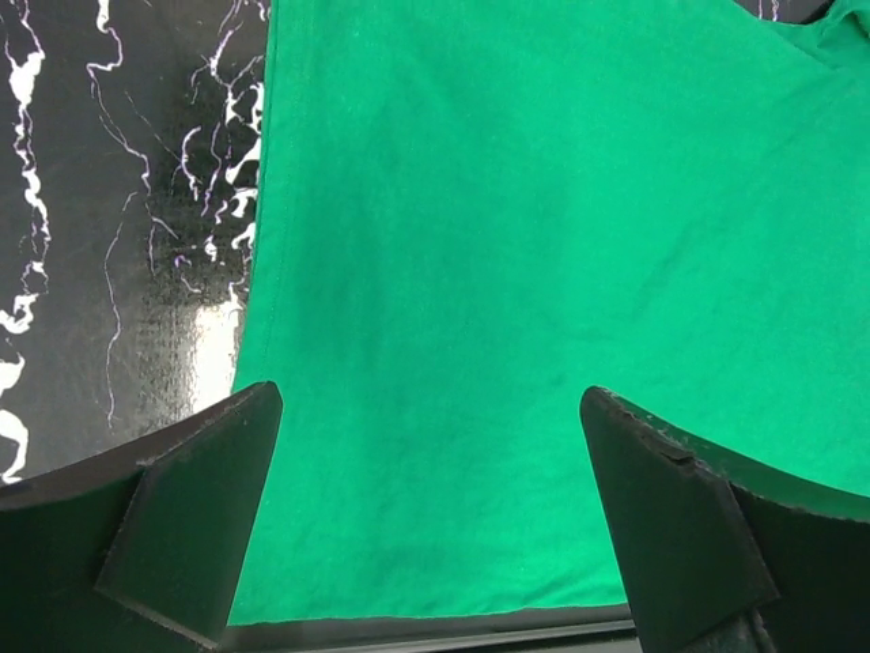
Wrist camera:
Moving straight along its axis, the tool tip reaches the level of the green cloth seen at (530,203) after 20.1 cm.
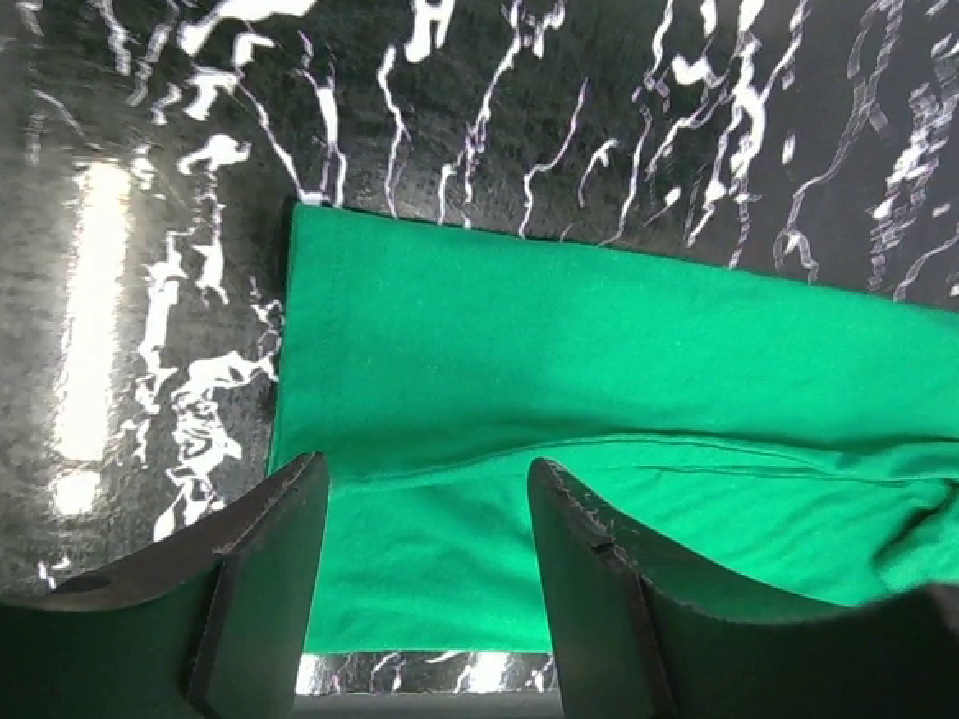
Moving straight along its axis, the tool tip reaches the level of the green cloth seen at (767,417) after 11.5 cm.
